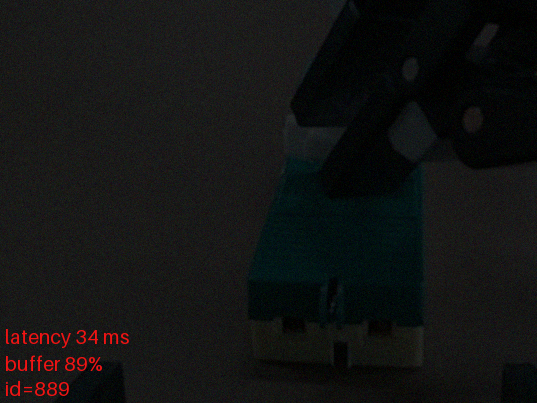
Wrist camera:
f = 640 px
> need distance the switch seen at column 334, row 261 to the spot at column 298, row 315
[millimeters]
16 mm
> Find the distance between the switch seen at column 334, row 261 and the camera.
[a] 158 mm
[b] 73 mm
a
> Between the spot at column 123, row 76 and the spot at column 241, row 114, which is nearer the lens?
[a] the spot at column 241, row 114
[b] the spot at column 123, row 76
a
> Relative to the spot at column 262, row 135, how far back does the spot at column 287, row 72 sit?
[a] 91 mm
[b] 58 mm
b
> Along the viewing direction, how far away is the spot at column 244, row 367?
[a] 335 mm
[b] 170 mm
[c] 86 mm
b
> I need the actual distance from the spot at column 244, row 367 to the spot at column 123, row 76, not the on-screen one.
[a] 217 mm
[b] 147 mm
a
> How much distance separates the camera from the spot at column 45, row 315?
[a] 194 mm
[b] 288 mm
a
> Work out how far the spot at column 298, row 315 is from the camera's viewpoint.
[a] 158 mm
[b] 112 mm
a
